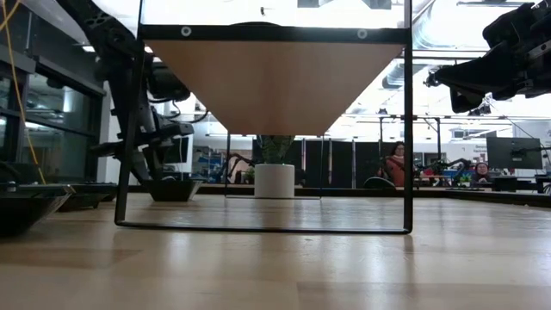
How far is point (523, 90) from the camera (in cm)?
36.4
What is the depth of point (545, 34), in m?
0.318
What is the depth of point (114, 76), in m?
0.470
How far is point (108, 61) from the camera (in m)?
0.496
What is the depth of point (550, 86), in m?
0.361
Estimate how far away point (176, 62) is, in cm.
53.6
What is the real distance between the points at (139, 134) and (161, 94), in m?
0.083
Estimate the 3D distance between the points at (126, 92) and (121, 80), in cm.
2.1
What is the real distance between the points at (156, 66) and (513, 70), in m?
0.542
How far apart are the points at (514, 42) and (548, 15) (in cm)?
8.0
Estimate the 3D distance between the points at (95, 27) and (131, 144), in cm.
19.6
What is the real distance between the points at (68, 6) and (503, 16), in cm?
64.7
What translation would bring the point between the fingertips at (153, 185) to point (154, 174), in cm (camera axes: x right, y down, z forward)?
0.8, -2.1, -1.6
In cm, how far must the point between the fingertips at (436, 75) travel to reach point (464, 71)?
3.1
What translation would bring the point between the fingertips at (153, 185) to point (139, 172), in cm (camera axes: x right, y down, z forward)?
-2.0, -2.4, -0.9
